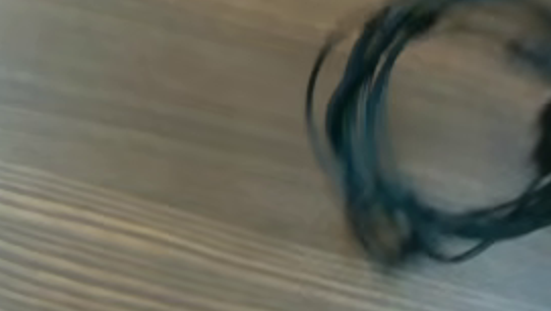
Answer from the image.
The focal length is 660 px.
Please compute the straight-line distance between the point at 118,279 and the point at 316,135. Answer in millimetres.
The point at 316,135 lies at a distance from the point at 118,279 of about 148 millimeters.

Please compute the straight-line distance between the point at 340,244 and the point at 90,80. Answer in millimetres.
The point at 90,80 lies at a distance from the point at 340,244 of about 180 millimeters.

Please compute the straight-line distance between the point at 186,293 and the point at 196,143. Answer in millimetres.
The point at 196,143 lies at a distance from the point at 186,293 of about 88 millimeters.

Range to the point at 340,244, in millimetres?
The depth at the point at 340,244 is 412 millimeters.

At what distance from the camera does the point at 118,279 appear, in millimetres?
The estimated depth of the point at 118,279 from the camera is 367 millimeters.

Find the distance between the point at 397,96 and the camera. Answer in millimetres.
Relative to the camera, the point at 397,96 sits at a depth of 435 millimeters.

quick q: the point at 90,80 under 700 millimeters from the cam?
Yes.

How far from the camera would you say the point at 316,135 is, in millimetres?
From the lens, the point at 316,135 is about 415 millimeters away.

